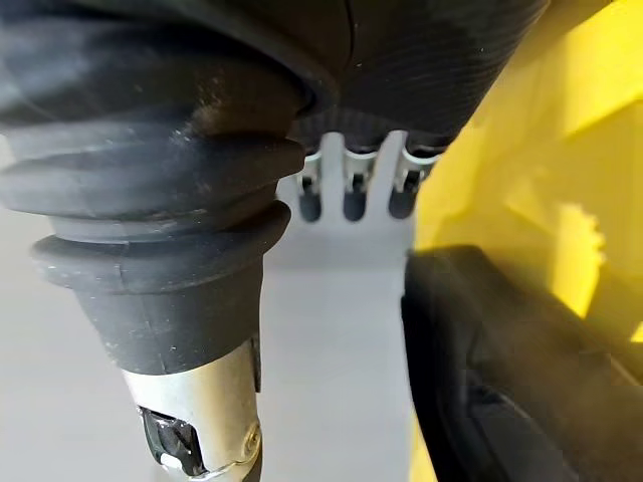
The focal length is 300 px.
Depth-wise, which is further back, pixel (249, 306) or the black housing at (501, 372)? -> the black housing at (501, 372)
